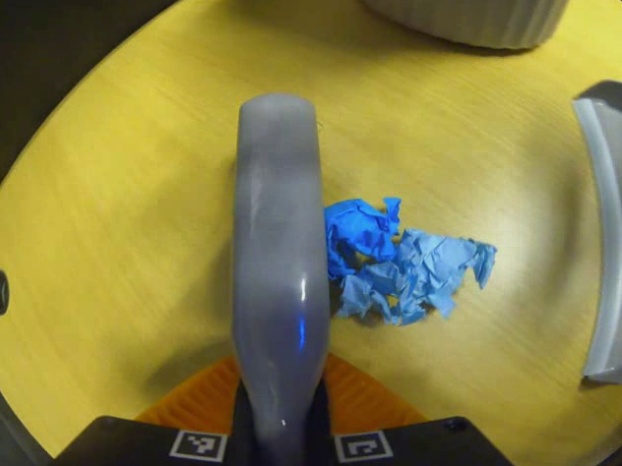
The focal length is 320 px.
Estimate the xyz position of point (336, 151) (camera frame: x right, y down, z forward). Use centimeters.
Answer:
(1.5, -5.4, 17.9)

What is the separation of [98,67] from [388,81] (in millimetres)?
325

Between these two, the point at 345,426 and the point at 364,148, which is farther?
the point at 364,148

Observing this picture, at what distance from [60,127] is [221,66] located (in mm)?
203

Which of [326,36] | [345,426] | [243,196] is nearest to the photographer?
[345,426]

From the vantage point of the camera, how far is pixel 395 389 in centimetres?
14.2

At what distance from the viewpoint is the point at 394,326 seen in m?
0.15

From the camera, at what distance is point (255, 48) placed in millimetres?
214

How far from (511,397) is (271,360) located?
14.0cm

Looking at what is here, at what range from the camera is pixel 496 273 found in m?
0.15

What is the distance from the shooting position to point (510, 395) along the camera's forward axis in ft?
0.42

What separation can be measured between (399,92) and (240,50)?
0.14m

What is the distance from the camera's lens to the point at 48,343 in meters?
0.18

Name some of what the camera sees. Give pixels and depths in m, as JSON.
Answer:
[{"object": "broom", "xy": [278, 248], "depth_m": 0.115}, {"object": "crumpled blue paper", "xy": [401, 266], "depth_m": 0.140}]

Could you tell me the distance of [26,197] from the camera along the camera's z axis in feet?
0.75

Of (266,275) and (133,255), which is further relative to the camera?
(133,255)

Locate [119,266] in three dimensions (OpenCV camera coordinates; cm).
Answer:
(-13.0, 2.9, 18.6)

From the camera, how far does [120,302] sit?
0.587 ft
